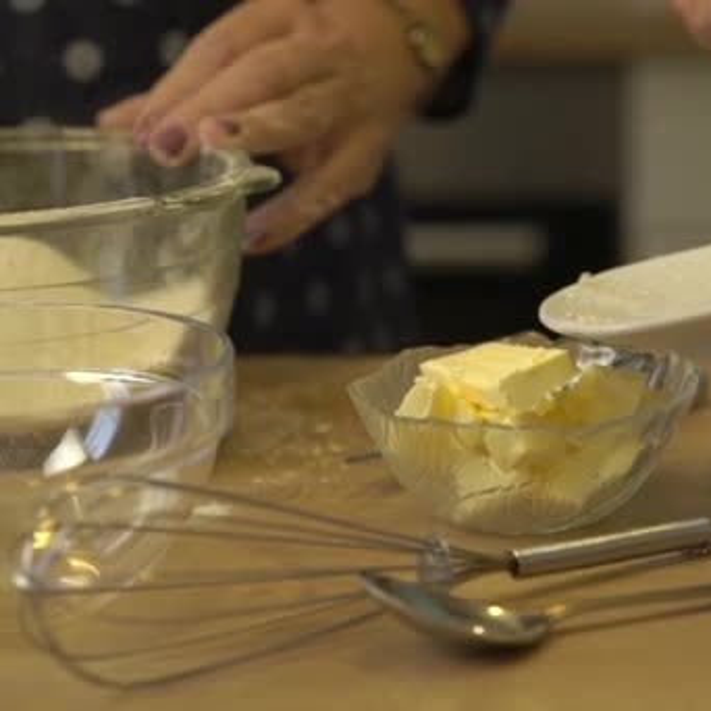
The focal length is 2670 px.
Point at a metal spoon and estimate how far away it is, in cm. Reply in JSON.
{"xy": [539, 622], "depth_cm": 89.7}
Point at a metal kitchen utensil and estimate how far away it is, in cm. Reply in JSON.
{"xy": [240, 576], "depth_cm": 94.5}
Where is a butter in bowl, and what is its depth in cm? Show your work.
Pixel: (524, 427)
Edges: (371, 435), (678, 423)
Size in the image = √((678 - 371)² + (435 - 423)²) = 307 px
Physical size ≈ 11.3 cm
Distance from the camera = focal length × physical size / size in the image = 2670 × 11.3 / 307 = 98.3 cm
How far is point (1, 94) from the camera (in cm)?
131.7
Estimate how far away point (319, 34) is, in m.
1.221
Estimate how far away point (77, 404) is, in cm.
100.9
